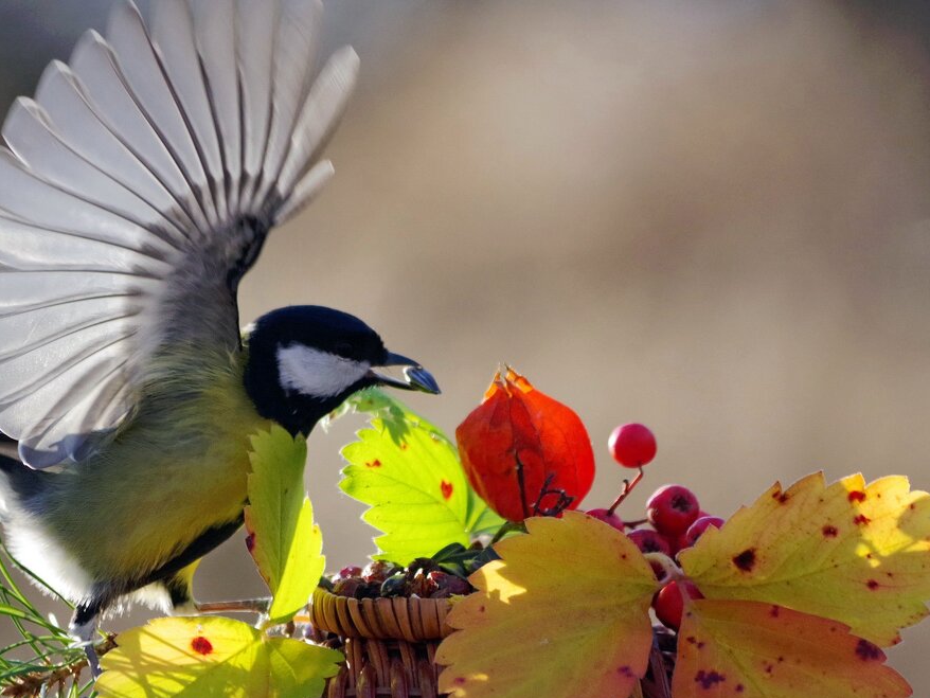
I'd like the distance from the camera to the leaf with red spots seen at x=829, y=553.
Approximately 29.5 cm
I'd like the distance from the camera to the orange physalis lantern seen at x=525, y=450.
Approximately 32.9 cm
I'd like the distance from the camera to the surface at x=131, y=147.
Approximately 36.4 cm
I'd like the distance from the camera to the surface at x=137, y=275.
Approximately 37.8 cm
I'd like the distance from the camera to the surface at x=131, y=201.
Approximately 37.0 cm
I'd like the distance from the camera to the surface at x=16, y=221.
Approximately 36.3 cm
